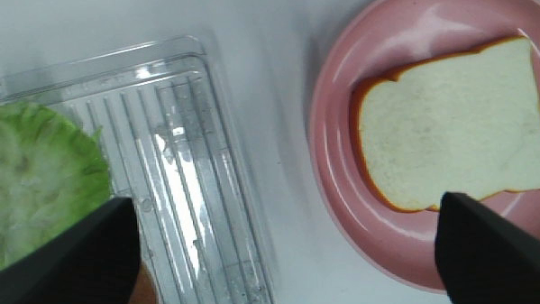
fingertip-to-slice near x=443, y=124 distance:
20.7 cm
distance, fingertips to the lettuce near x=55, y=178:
20.6 cm
